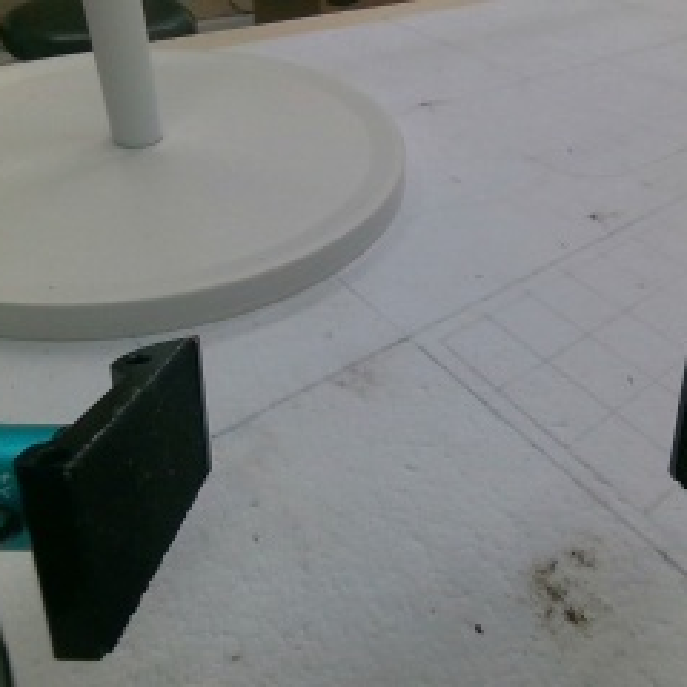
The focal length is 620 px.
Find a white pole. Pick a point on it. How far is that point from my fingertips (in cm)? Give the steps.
Where the fingertips would meet: at (433, 384), depth ≈ 11.4 cm
White pole: at (133, 115), depth ≈ 23.3 cm
Forward = object depth - fingertip depth = 23.3 - 11.4 = 11.9 cm
Right of the fingertips ≈ -10.3 cm
Down from the fingertips ≈ -9.3 cm
Straight-line distance = √(forward² + right² + down²) = √(11.9² + (-10.3)² + (-9.3)²) = 18.3 cm
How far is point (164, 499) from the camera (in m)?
0.09
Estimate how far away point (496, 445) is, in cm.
15.8
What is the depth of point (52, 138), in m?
0.24
